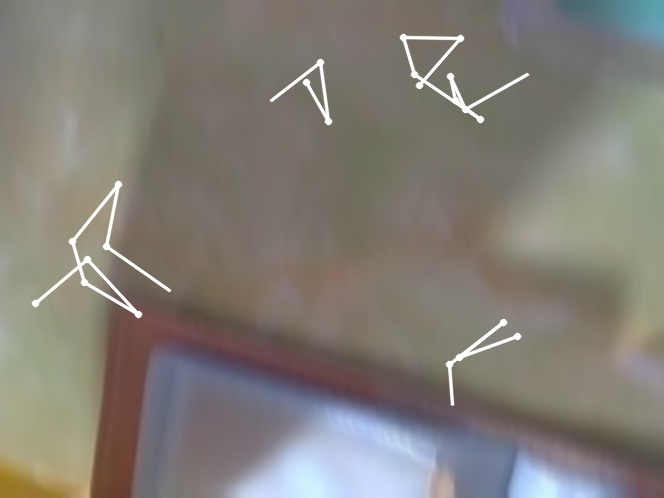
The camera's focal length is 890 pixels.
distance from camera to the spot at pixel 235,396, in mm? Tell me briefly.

Around 159 mm.

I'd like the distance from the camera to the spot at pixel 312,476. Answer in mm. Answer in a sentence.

That's 153 mm.

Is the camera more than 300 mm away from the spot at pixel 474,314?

No.

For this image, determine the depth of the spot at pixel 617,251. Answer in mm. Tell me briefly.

Approximately 143 mm.

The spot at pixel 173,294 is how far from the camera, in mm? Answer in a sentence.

I'd estimate 177 mm.

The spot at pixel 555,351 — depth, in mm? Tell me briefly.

147 mm or so.

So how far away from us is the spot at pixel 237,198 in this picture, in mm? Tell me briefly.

170 mm.

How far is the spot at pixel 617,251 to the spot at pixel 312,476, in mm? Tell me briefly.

roughly 63 mm

